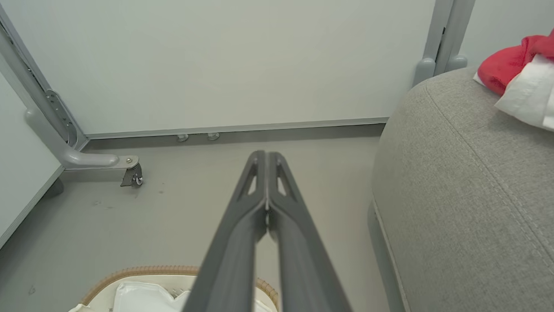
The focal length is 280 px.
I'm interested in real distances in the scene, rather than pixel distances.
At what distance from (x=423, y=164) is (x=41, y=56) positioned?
0.88 metres

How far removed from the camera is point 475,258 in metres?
0.25

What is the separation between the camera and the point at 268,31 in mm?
604

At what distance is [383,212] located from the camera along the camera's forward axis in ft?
1.52

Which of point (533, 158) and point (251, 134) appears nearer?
point (533, 158)

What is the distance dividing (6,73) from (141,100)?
0.972 feet

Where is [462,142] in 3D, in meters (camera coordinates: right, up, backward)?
(0.196, 0.015, -0.303)

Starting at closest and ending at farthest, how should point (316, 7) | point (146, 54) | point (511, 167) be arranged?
point (511, 167) → point (316, 7) → point (146, 54)

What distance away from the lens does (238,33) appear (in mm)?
606

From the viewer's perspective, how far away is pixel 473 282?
0.828 feet

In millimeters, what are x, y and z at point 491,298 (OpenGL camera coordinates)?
(172, -114, -234)

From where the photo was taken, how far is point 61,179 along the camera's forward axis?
79.3 centimetres

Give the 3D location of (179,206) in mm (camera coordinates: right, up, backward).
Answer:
(-244, -126, -689)

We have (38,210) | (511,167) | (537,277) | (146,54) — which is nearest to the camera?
(537,277)

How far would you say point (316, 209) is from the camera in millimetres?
648

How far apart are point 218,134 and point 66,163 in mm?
423

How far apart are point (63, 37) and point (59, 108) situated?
0.23m

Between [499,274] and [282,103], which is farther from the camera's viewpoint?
[282,103]

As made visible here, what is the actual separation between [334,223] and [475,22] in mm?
522

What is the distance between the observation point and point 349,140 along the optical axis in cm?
81.3

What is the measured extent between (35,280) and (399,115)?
0.80 m

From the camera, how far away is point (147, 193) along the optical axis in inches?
28.70

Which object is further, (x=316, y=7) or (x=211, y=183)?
(x=211, y=183)
